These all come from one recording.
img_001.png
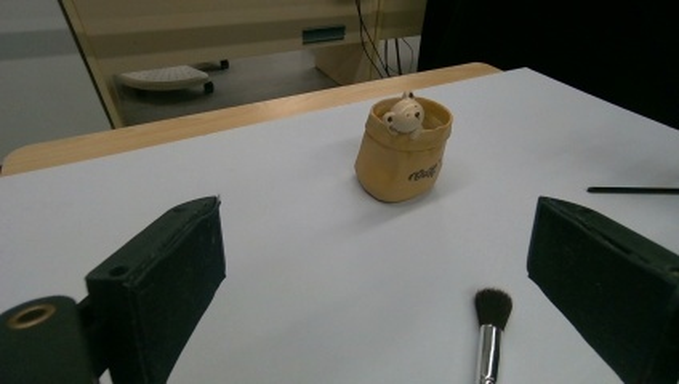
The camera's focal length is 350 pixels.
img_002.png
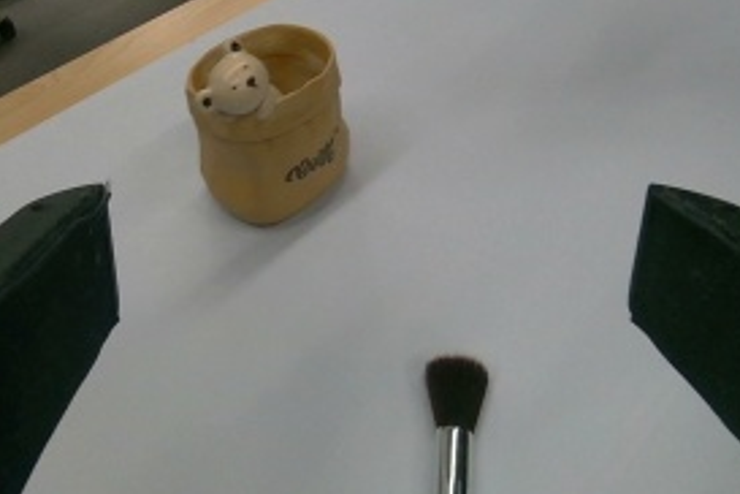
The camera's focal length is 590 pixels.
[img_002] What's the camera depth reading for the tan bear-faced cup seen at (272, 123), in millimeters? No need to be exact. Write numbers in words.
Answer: Two hundred seventy-six millimetres
